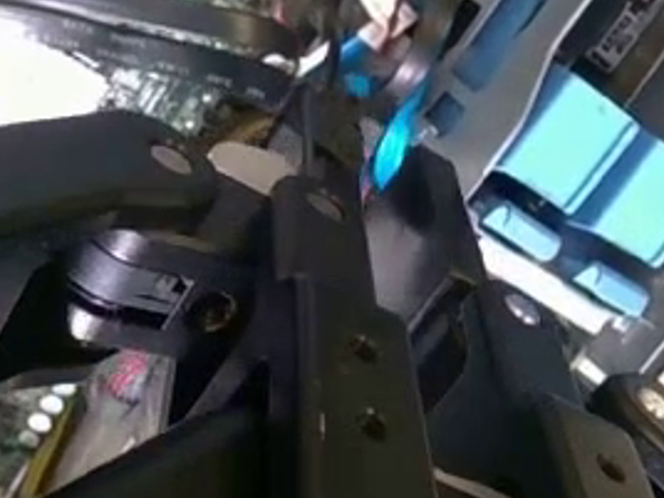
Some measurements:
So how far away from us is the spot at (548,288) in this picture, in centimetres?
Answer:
23.6 cm
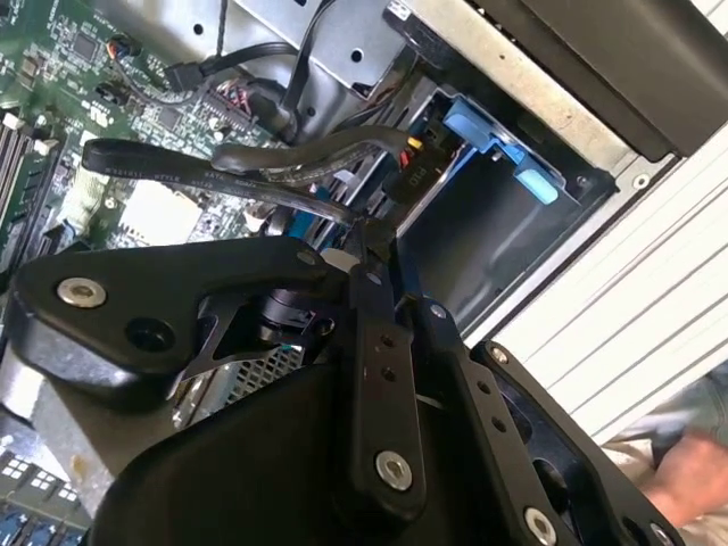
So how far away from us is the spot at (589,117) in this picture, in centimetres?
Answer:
13.5 cm
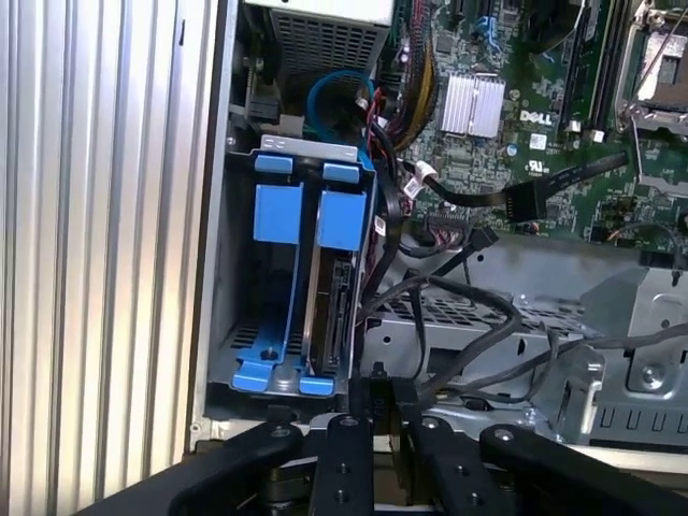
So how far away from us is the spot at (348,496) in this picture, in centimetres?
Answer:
8.1 cm
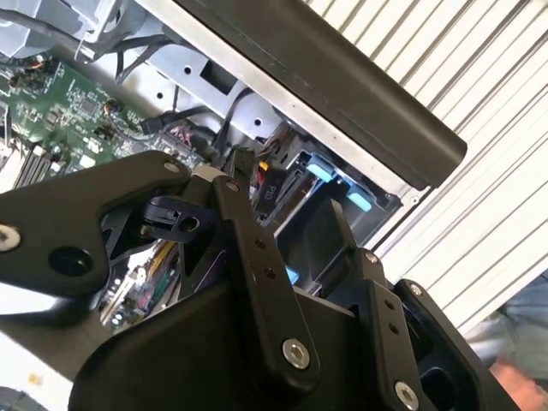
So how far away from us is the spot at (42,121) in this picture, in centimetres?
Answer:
32.9 cm
